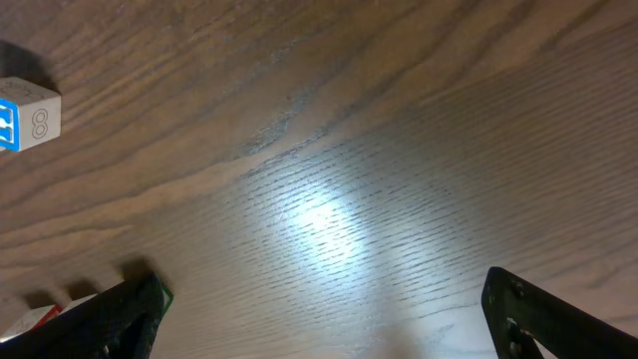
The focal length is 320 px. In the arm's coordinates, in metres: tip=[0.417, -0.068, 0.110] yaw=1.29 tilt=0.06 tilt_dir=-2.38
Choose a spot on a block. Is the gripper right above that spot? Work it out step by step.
Block: at (30, 103)
Spot straight below the gripper: (326, 159)
Offset right in the picture: about -0.167 m
Offset up in the picture: about 0.037 m
Picture right, in the arm's axes = (cos(yaw), sin(yaw)) = (cos(1.29), sin(1.29)) = (0.277, 0.961)
Picture up, in the arm's axes = (-sin(yaw), cos(yaw)) = (-0.961, 0.277)
Move = offset right * picture right + offset up * picture up = -0.167 * (0.277, 0.961) + 0.037 * (-0.961, 0.277) = (-0.082, -0.150) m
New position = tip + move = (0.417, -0.068) + (-0.082, -0.150) = (0.335, -0.218) m
Length of the move = sqrt((-0.082)^2 + (-0.150)^2) = 0.171 m
Lined up (within 0.02 m)? 0.171 >= 0.02, so no
